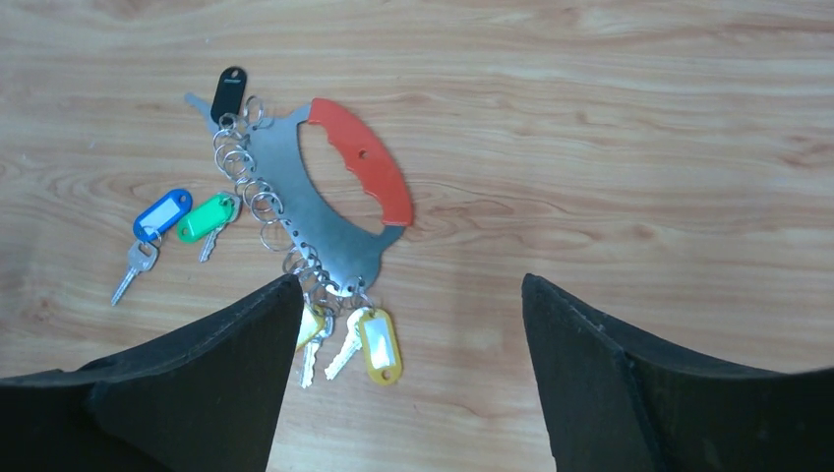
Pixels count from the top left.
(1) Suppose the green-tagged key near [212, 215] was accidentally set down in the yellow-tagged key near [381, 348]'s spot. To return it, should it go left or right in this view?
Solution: Left.
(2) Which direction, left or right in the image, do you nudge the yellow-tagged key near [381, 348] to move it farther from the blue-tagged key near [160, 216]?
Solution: Right.
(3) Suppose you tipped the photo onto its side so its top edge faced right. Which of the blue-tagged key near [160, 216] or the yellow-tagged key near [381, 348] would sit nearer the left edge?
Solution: The yellow-tagged key.
